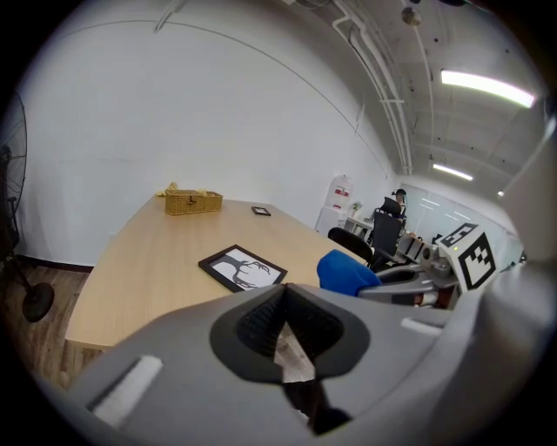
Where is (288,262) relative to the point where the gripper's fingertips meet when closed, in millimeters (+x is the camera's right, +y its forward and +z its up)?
(27, 358, -97)

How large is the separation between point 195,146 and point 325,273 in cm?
127.1

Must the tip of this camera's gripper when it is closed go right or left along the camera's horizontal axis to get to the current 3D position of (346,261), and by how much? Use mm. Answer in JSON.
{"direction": "right", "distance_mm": 96}

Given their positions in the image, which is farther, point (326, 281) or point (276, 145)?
point (276, 145)

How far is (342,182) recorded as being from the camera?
5.685 ft

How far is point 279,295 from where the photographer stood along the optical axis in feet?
0.316

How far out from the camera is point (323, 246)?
26.86 inches

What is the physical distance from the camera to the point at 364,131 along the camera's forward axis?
192.6 cm

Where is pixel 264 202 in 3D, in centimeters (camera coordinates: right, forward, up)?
(-16.3, 143.1, 20.9)

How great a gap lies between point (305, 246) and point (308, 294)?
22.58 inches

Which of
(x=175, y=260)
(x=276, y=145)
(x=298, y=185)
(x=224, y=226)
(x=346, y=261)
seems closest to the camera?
(x=346, y=261)

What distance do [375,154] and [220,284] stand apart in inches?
138.57

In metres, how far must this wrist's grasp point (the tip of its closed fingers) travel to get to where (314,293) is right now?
0.030

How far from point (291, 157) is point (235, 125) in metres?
0.688

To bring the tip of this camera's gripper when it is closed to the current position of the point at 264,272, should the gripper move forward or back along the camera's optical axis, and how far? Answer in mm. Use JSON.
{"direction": "forward", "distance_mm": 268}

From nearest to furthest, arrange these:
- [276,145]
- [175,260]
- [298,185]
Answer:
[175,260] → [276,145] → [298,185]

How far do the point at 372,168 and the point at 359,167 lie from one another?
68.0cm

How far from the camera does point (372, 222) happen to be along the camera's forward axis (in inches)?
79.98

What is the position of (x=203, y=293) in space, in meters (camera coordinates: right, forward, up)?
(-0.169, 0.249, -0.162)

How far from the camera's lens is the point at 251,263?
0.397m

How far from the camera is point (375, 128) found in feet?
6.867

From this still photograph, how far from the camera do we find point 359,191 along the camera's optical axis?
242.0 cm

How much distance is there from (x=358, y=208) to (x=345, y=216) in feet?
2.059

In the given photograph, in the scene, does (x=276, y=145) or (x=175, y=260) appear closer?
(x=175, y=260)

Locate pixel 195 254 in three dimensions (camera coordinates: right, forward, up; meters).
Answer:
(-0.259, 0.362, -0.103)

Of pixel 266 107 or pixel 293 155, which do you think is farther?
pixel 293 155

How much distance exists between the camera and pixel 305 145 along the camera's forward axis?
56.74 inches
